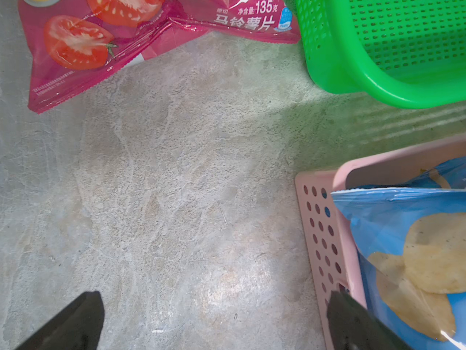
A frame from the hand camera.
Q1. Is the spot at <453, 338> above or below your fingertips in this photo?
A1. Below.

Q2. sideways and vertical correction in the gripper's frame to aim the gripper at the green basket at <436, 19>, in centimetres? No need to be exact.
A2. Right by 26 cm and up by 10 cm.

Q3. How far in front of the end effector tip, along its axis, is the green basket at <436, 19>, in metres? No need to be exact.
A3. About 0.27 m.

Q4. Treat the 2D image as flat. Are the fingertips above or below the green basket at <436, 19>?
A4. Below.

